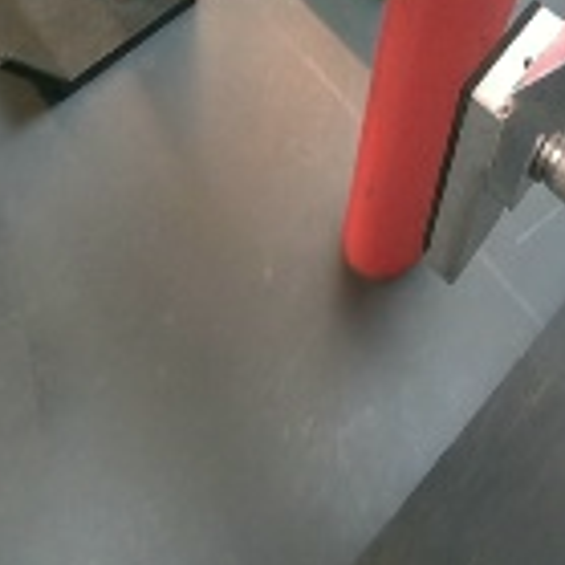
Operator: Which is nearest the camera out of the spot at pixel (83, 469) and the spot at pixel (319, 148)?
Robot: the spot at pixel (83, 469)
Operator: Which is nearest the camera out of the spot at pixel (26, 554) and the spot at pixel (245, 213)?
Robot: the spot at pixel (26, 554)
Operator: From the camera, how far is the spot at pixel (282, 237) in centimetres?
Robot: around 28.0 centimeters
